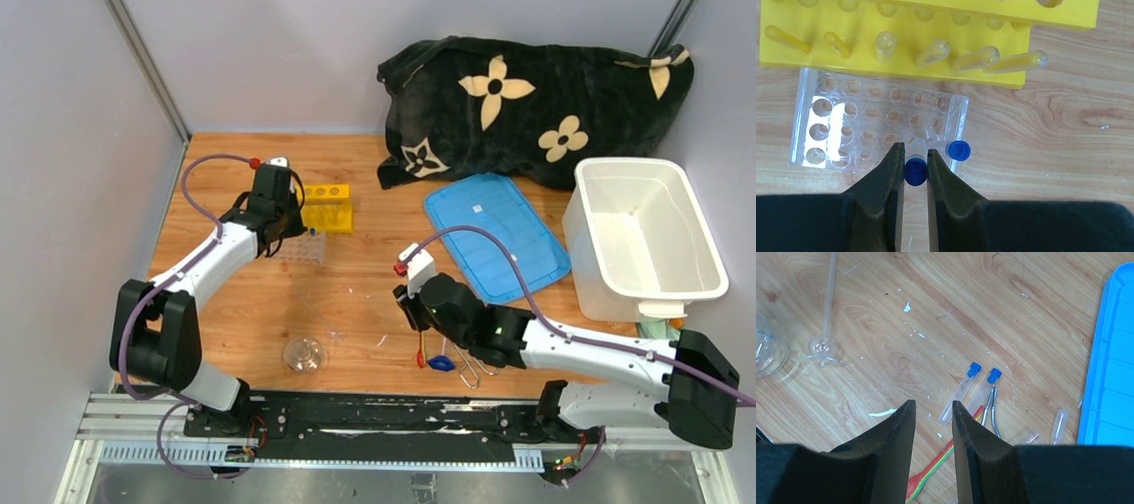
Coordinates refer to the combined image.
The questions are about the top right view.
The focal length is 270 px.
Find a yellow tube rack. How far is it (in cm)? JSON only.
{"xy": [900, 18], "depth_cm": 22.6}
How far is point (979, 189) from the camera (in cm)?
26.8
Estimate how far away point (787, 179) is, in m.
0.239
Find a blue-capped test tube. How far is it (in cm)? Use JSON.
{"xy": [916, 171], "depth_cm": 14.3}
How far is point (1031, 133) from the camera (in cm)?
27.0
